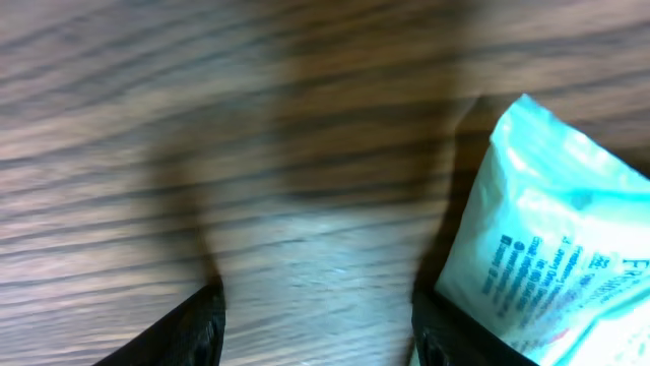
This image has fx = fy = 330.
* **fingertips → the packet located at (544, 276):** 2.2 inches.
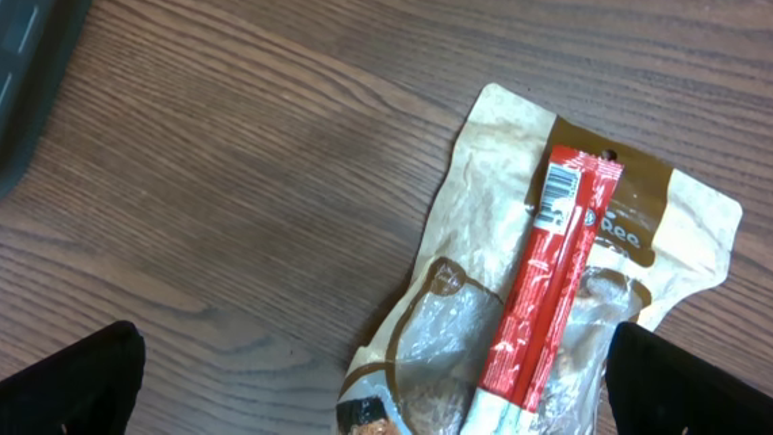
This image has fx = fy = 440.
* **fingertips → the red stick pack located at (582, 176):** 6.4 inches.
